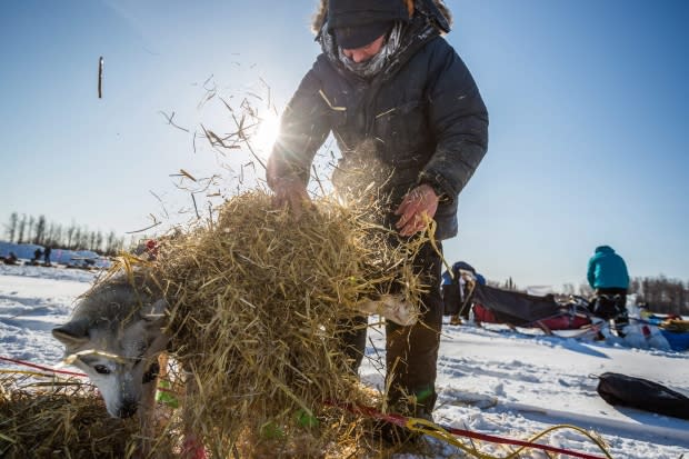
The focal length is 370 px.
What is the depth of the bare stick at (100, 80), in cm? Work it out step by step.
Endpoints: (101, 56), (99, 99)
Real size ≈ 22.2 cm
Apparent size = √((101 − 99)² + (99 − 56)²) = 43 px
Distance = focal length × real size ÷ apparent size = 370 × 22.2 ÷ 43 = 191.0 cm
